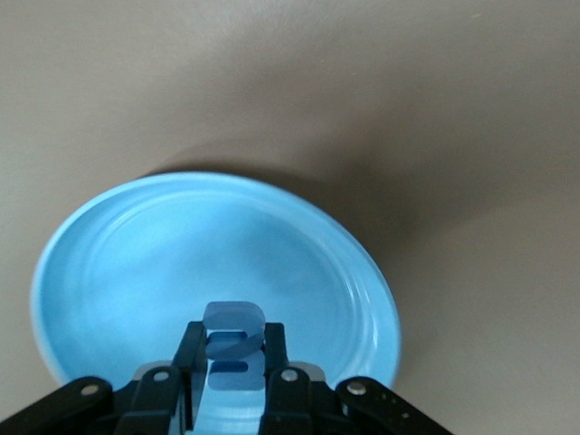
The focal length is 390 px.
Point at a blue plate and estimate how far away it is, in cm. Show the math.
Position in the image: (165, 245)
Opposite edges: (33, 280), (382, 279)
Apparent span = sqrt((382 - 33)^2 + (280 - 279)^2) = 349 px
Physical span ≈ 18.0 cm
Distance from the camera = focal length * physical span / apparent span = 390 * 18.0 / 349 = 20.1 cm
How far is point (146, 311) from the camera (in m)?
0.229
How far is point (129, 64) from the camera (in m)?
0.180
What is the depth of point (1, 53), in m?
0.183
